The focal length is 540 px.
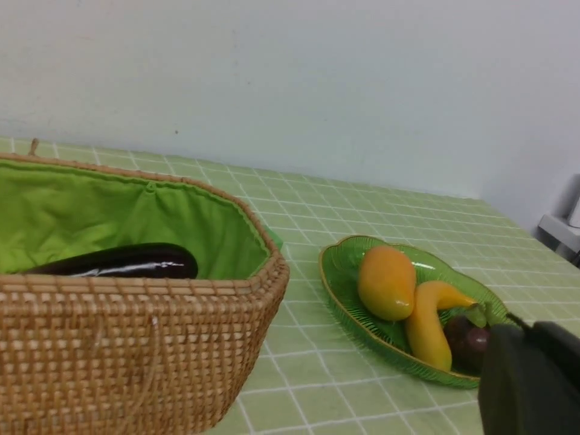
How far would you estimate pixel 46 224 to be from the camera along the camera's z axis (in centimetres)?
39.6

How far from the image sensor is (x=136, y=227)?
41.9 centimetres

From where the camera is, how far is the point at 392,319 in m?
0.537

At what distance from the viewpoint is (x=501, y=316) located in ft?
1.869

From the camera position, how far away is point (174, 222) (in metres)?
0.425

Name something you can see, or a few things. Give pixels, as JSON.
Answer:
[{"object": "plate", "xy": [344, 266]}]
